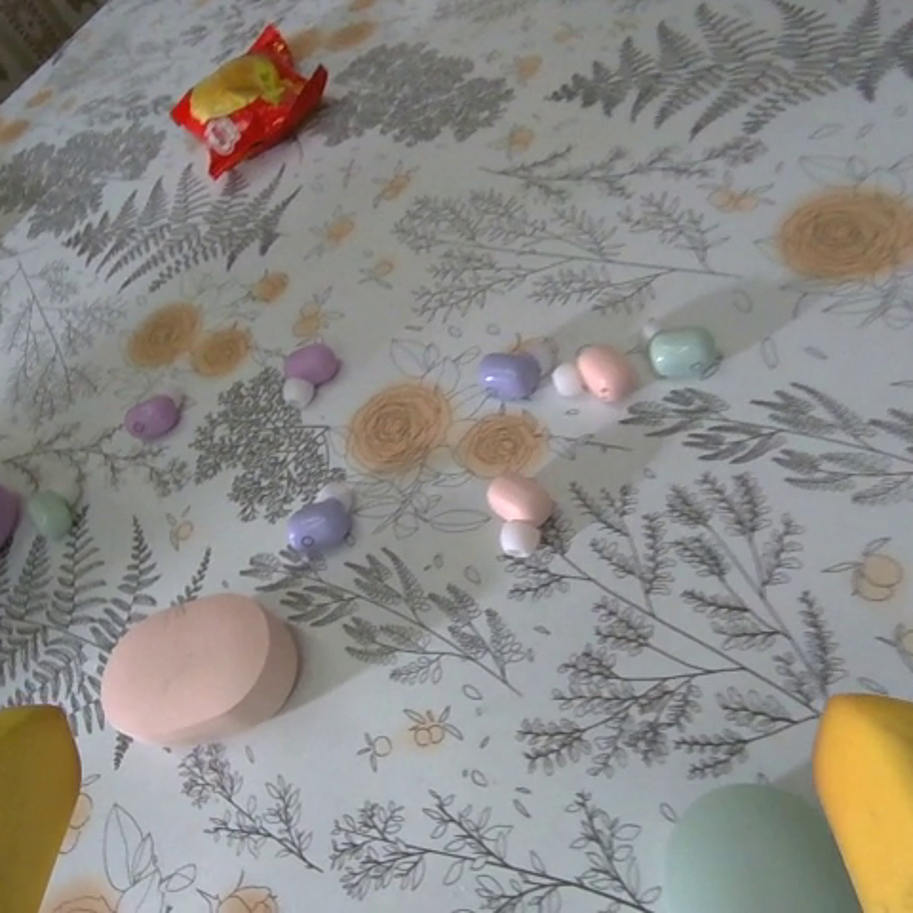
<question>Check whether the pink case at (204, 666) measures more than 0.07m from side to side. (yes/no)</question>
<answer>no</answer>
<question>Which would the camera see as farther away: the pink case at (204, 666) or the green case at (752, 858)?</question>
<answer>the pink case</answer>
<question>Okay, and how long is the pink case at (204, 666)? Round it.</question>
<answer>~0.06m</answer>
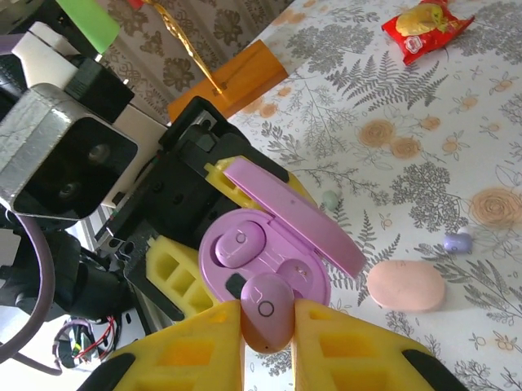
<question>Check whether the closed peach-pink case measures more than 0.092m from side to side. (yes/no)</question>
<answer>no</answer>
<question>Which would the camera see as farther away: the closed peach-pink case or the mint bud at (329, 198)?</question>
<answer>the mint bud</answer>
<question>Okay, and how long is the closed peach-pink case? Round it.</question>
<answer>~0.06m</answer>
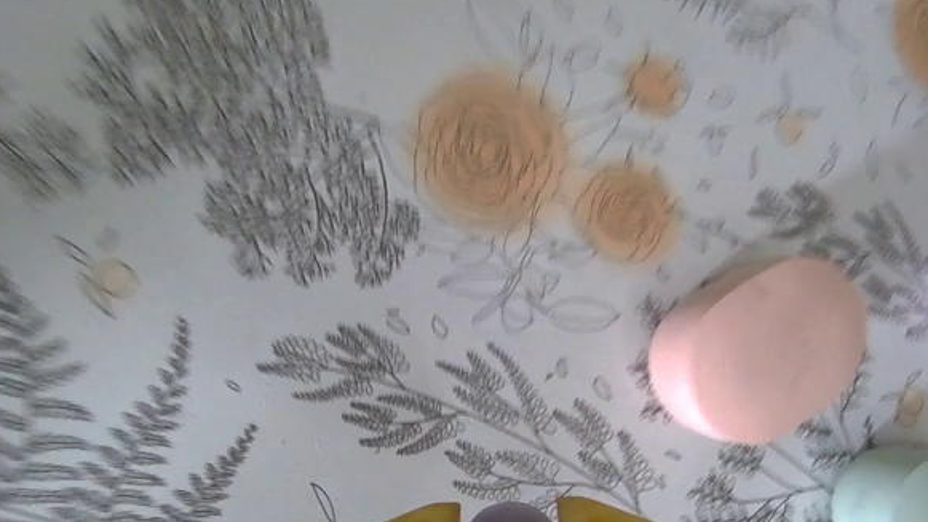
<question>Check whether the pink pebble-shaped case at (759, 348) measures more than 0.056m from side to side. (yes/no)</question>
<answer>no</answer>
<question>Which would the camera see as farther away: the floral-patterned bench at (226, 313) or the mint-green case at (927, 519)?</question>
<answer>the mint-green case</answer>
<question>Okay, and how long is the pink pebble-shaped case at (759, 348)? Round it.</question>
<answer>~0.06m</answer>
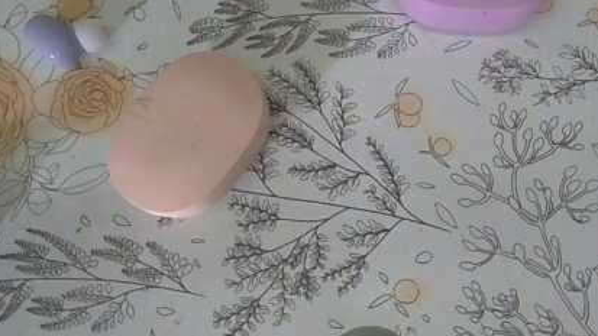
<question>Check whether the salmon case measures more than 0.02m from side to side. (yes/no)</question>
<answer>yes</answer>
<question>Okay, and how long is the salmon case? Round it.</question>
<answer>~0.06m</answer>
